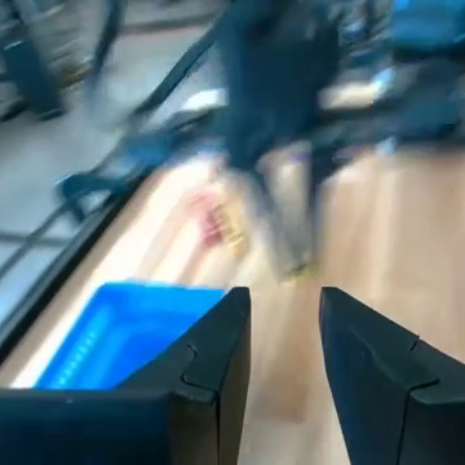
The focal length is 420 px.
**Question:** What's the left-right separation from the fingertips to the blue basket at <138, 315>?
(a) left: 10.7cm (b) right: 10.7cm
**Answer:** a

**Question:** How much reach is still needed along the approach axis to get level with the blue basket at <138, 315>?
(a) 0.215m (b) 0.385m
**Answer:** a

